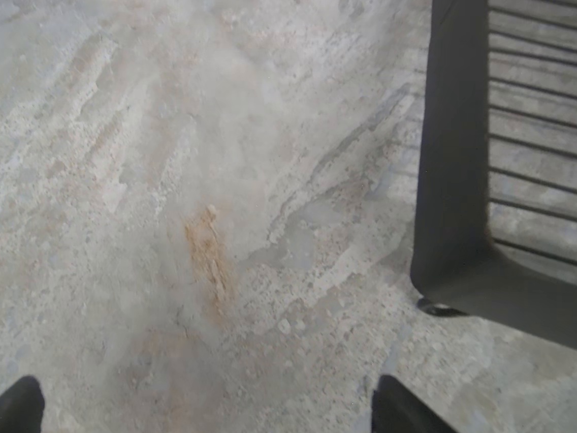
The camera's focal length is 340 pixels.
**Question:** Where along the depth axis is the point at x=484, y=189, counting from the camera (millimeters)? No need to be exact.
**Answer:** 128

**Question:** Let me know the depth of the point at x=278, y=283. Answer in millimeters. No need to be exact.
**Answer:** 176

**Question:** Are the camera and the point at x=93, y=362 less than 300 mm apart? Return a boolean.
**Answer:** true

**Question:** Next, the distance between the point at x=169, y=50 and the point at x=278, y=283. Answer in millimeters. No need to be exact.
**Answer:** 158

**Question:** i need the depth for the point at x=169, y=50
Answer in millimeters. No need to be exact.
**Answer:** 212

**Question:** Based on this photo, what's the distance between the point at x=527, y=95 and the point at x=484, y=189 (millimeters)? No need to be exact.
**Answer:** 151

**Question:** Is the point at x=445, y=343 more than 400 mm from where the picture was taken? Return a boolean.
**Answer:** false

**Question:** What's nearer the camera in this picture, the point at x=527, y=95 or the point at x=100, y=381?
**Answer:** point at x=100, y=381

